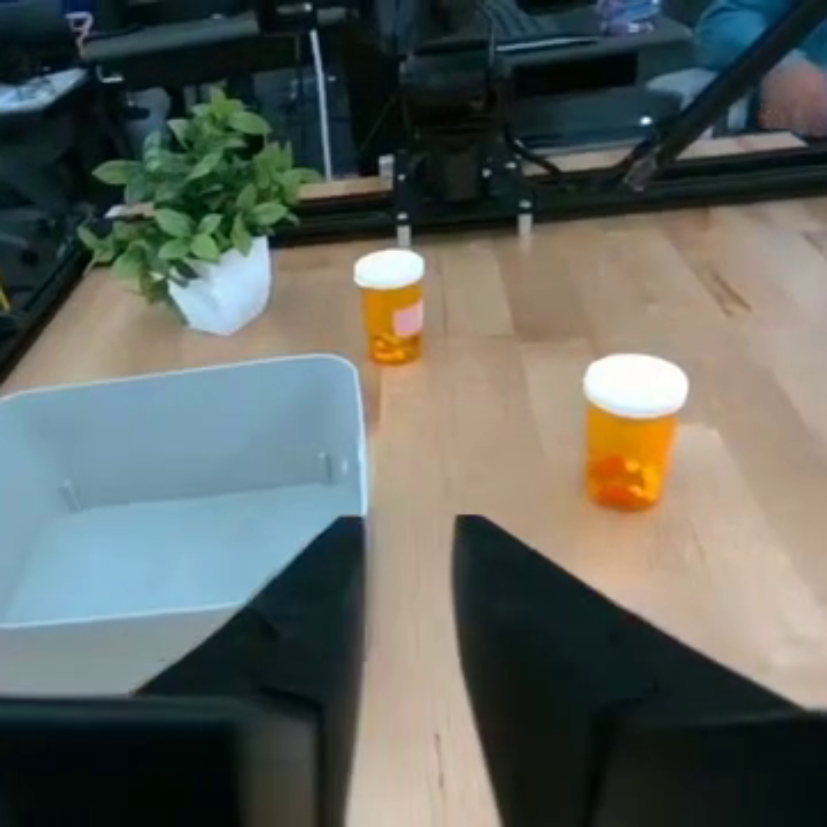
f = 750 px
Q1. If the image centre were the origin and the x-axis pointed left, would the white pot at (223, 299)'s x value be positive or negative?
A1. positive

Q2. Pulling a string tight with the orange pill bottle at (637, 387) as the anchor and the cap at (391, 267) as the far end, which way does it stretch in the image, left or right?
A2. left

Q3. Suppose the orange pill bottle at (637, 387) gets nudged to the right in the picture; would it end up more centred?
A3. no

